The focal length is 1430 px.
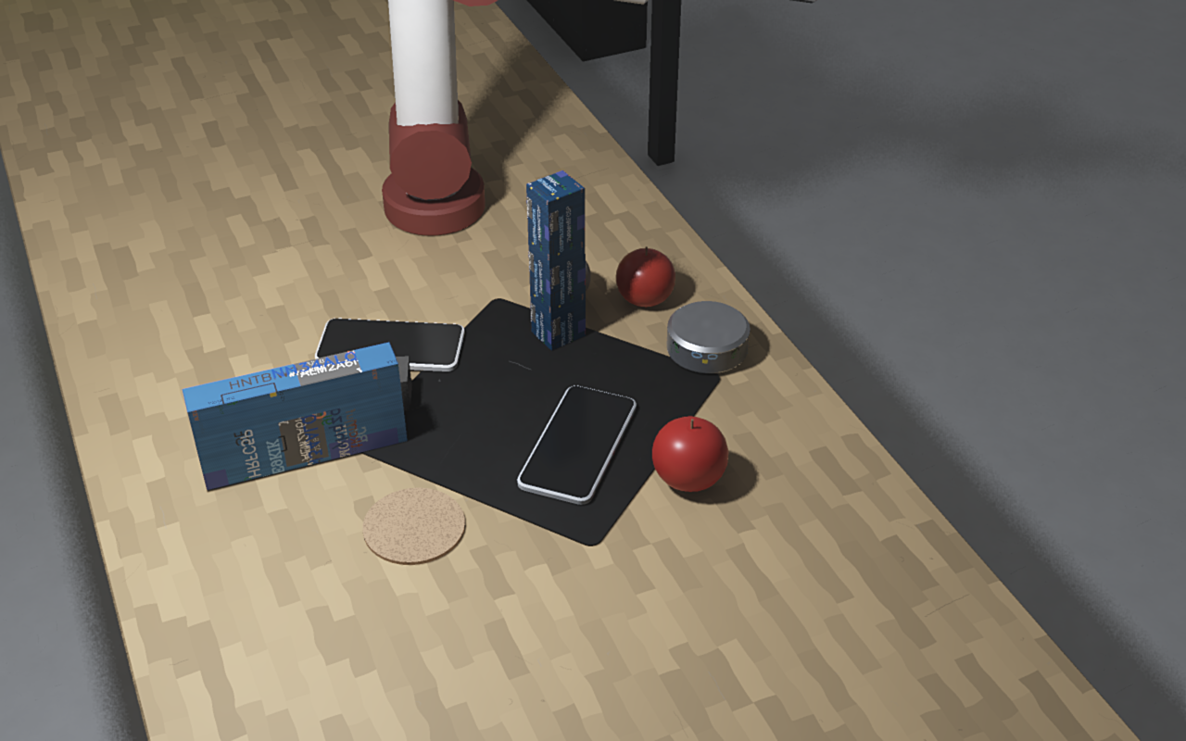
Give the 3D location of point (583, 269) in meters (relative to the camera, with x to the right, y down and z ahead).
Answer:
(-0.010, -0.103, 1.450)

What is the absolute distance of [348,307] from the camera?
1.550m

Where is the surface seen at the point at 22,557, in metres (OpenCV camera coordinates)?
(-0.851, 0.279, 2.128)

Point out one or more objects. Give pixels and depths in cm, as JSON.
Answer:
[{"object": "phone", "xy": [403, 338], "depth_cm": 149.3}]

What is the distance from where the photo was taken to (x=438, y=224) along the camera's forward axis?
5.379 feet

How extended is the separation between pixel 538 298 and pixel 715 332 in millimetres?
185

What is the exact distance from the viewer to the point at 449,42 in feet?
5.040

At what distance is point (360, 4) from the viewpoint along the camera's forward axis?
2.103m

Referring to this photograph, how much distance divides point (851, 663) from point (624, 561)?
0.218 m

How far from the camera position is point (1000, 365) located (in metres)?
2.465

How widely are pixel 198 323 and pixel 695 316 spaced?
53.1 cm

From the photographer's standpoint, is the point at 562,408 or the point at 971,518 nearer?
the point at 562,408

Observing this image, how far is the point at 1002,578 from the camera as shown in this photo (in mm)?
2096

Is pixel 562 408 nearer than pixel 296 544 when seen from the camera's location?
No

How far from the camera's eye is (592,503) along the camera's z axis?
1323mm

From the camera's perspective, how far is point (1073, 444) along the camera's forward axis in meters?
2.314

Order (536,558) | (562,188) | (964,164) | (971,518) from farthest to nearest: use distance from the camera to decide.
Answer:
1. (964,164)
2. (971,518)
3. (562,188)
4. (536,558)

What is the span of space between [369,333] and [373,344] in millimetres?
18
